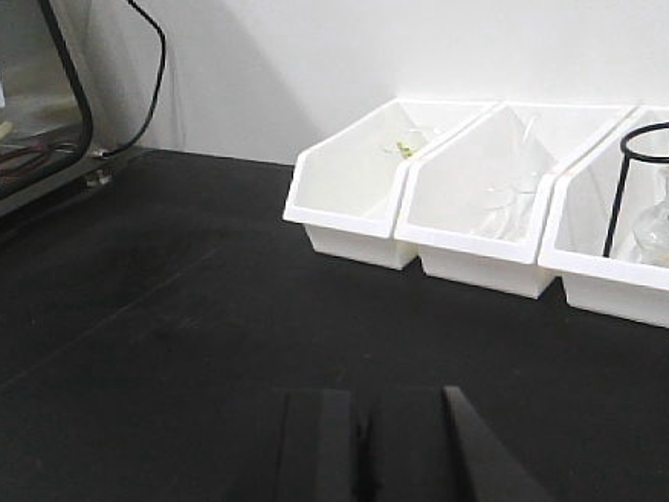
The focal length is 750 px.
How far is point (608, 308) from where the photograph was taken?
65.1 cm

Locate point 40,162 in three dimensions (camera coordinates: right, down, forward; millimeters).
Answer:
(-464, -140, 1211)

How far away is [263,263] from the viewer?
35.21 inches

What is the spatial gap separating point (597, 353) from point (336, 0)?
570 mm

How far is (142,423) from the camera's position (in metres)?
0.67

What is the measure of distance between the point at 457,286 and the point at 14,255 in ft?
2.17

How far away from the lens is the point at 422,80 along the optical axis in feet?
3.05

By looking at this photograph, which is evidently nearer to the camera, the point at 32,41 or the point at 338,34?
the point at 338,34

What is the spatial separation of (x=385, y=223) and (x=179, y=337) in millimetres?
244

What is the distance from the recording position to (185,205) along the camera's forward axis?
1117mm

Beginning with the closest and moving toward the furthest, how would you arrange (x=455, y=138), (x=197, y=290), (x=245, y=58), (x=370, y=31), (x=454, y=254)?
(x=454, y=254) < (x=455, y=138) < (x=197, y=290) < (x=370, y=31) < (x=245, y=58)

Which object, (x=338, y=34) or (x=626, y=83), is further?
(x=338, y=34)

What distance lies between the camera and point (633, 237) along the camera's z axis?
2.240ft

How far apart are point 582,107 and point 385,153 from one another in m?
0.24

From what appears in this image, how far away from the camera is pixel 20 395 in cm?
75.5

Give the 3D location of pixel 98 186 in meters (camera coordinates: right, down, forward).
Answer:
(-0.392, -0.107, 1.269)

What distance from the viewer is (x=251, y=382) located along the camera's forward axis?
690 millimetres

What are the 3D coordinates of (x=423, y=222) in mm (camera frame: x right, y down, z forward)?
(91, -30, 766)

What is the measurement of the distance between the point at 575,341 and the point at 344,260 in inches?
11.82

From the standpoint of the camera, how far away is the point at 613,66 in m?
0.76

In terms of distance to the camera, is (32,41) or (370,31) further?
(32,41)

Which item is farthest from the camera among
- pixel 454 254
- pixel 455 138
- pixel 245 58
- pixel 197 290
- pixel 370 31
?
pixel 245 58

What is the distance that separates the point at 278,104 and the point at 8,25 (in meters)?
0.41
